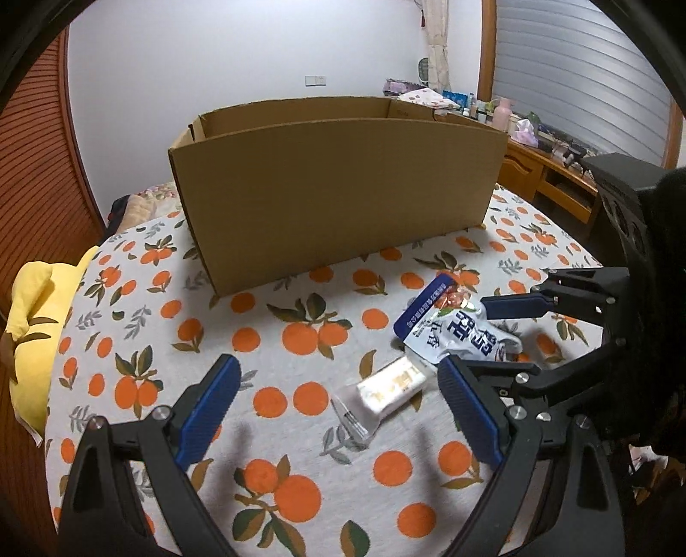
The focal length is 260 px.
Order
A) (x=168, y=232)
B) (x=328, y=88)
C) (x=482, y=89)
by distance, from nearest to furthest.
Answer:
(x=168, y=232), (x=482, y=89), (x=328, y=88)

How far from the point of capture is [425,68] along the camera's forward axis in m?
1.668

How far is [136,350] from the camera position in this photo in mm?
155

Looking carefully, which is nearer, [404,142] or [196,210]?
[196,210]

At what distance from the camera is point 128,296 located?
7.67 inches

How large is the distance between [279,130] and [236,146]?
1.05 inches

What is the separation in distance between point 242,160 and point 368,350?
0.469 feet

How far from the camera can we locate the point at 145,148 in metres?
1.350

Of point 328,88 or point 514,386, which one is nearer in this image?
point 514,386

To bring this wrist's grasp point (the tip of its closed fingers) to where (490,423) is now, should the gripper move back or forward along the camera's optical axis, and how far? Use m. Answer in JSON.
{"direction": "back", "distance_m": 0.066}

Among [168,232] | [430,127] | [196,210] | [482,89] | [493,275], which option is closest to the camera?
[196,210]

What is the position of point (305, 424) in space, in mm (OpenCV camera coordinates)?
(-20, 79, 132)

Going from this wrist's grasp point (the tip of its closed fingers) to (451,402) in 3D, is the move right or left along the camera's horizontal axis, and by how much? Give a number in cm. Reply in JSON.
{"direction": "right", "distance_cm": 4.7}

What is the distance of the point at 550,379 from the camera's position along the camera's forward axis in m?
0.088

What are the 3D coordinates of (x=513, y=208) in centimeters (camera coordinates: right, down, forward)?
(27.8, -12.2, 34.5)

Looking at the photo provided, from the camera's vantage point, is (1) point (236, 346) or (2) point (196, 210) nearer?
(2) point (196, 210)

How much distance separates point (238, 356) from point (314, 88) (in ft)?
7.160

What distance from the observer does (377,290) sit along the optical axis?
0.687 feet

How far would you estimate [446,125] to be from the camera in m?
0.171

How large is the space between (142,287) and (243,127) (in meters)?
0.249

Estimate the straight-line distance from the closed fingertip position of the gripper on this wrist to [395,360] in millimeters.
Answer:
39

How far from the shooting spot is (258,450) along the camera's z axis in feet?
0.389

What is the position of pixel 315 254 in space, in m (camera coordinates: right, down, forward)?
(-0.020, -0.024, 0.214)

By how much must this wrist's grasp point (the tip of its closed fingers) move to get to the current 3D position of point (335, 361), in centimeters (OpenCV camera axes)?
(-0.3, 1.4, 3.2)

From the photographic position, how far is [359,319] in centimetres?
18.8

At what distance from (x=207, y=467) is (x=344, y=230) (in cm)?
19.4

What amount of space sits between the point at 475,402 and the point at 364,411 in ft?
0.229
